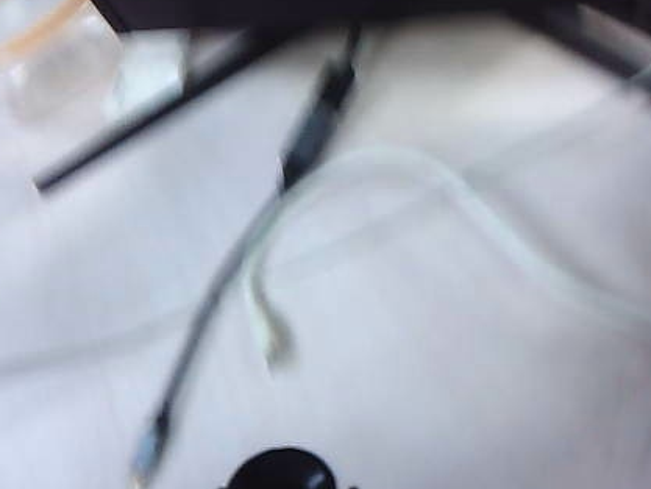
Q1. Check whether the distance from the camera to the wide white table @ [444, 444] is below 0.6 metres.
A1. yes

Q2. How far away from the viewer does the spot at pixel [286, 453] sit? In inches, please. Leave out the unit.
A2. 3.8

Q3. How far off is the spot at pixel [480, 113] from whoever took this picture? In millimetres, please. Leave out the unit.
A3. 388

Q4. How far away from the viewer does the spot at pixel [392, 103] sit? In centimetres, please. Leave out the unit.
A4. 42.5

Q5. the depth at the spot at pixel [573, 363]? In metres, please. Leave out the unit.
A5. 0.277

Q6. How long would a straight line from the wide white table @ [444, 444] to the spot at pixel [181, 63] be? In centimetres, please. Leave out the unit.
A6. 37.2

